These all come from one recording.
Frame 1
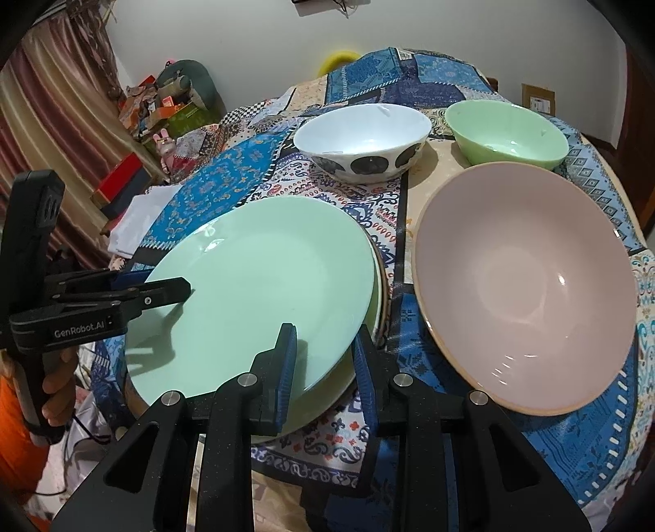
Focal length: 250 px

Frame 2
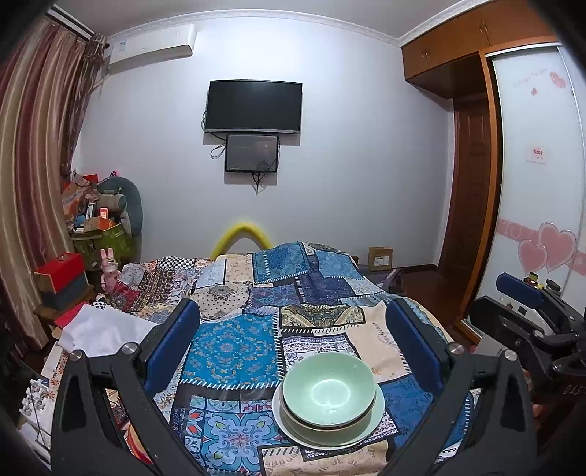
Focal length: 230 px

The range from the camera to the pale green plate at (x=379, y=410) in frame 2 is 11.1 inches.
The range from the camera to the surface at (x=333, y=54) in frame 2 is 58.0 inches.
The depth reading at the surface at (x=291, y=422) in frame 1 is 4.2 inches.
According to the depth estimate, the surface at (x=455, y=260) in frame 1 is 5.6 inches from the camera.
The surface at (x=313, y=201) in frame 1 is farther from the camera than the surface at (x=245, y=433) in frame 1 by 4.6 inches.
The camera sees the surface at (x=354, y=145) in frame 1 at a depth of 11.0 inches.
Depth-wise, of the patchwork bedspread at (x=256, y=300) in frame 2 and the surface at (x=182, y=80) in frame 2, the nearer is the patchwork bedspread at (x=256, y=300) in frame 2.
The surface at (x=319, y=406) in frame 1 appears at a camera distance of 4.3 inches.
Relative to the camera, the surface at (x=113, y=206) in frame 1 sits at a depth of 31.2 inches.
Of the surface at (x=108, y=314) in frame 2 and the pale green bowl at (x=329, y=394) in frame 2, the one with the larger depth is the surface at (x=108, y=314) in frame 2.
